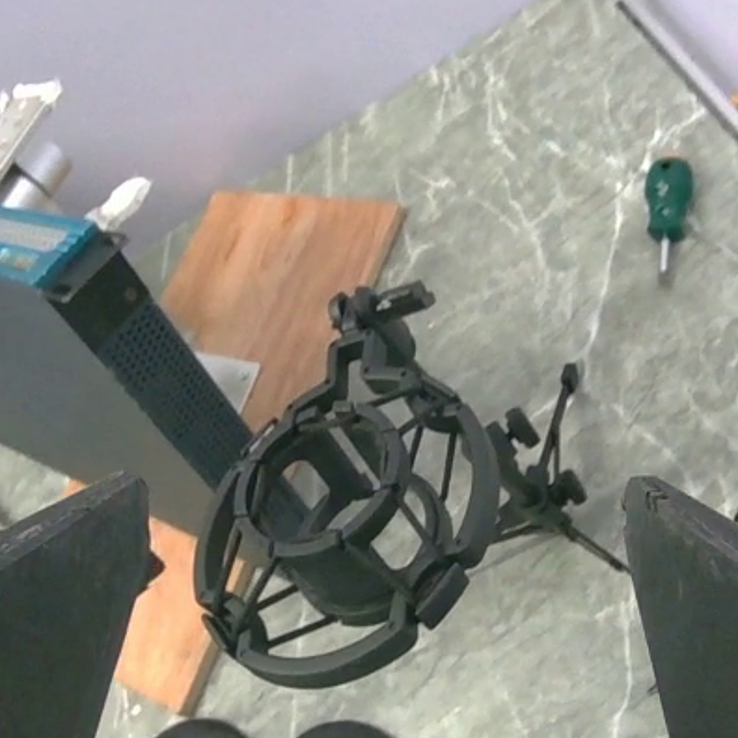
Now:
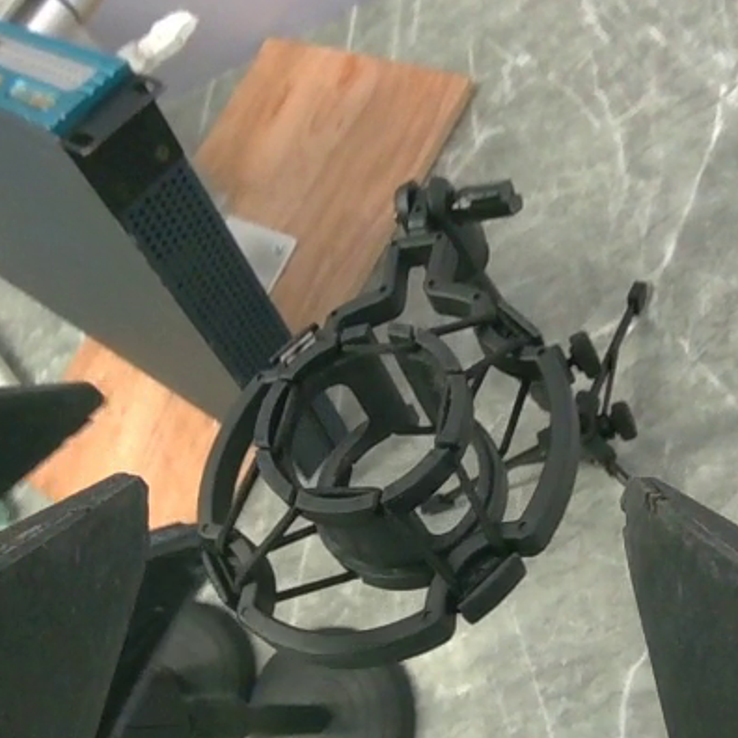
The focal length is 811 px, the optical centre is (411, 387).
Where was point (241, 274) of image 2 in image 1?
[210, 394]
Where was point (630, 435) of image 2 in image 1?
[581, 499]
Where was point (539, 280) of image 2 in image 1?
[482, 371]
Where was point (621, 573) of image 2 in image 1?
[593, 626]
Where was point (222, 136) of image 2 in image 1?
[183, 281]
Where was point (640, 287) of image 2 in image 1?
[571, 368]
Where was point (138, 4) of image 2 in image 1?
[98, 176]
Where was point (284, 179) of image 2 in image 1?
[242, 313]
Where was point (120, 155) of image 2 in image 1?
[94, 299]
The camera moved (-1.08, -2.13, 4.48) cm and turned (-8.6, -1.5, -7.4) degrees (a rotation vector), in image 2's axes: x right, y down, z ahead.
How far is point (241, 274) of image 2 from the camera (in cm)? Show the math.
Match in image 1: (210, 394)
Lens distortion: small
Without the rotation = (210, 394) rotated by (8.6, 1.5, 7.4) degrees = (239, 247)
Shift in y = 247 - 274 = -27 px
Pixels from centre = 247 - 387 = -140 px
Depth = (focal length * move down - pixels from centre * move ahead) / shift = (811 * (-2.13) - (-140) * 4.48) / (-27) = (-1727.43 - (-627.2)) / (-27) = -1100.23 / (-27) = 40.7 cm
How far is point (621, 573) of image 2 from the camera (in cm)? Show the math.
Match in image 1: (593, 626)
Lens distortion: small
Without the rotation = (593, 626) rotated by (8.6, 1.5, 7.4) degrees = (585, 522)
Shift in y = 522 - 573 = -51 px
Pixels from centre = 522 - 387 = 135 px
Depth = (focal length * move down - pixels from centre * move ahead) / shift = (811 * (-2.13) - 135 * 4.48) / (-51) = (-1727.43 - 604.8) / (-51) = -2332.23 / (-51) = 45.7 cm
